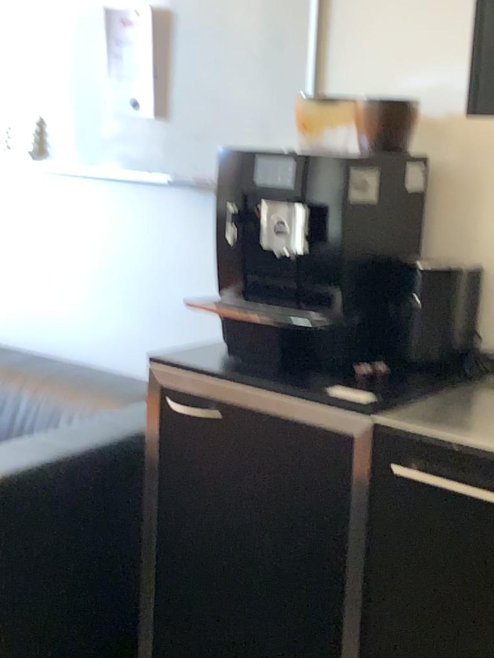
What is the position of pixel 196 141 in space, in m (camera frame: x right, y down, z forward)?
(-0.14, -0.51, 2.79)

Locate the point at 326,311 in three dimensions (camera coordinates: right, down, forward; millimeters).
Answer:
(165, -37, 2115)

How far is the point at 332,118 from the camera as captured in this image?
8.09 ft

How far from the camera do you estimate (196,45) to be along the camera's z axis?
2746 millimetres

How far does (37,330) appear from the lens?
3336 mm

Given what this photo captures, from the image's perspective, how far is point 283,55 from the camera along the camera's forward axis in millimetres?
2566

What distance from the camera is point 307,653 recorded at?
2.02m

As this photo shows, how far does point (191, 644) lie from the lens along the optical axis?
2248 mm

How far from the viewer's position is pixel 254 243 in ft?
7.01

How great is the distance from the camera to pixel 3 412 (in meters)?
2.99

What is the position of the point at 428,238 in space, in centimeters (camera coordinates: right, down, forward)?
(42, -21, 238)

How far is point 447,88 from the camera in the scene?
2303 mm

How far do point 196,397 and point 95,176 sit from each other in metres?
1.18

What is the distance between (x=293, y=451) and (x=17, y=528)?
0.66 metres
